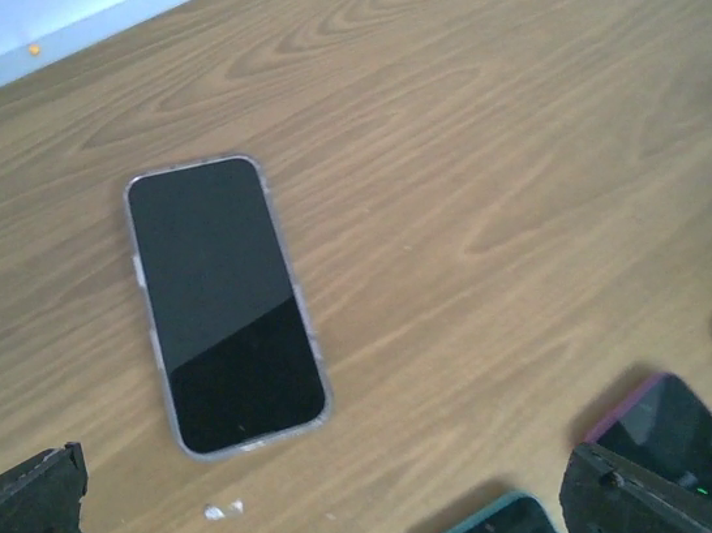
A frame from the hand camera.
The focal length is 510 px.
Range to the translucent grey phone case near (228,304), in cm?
25.3 centimeters
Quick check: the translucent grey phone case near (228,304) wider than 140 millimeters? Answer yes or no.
no
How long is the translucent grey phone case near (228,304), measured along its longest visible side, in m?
0.149 meters
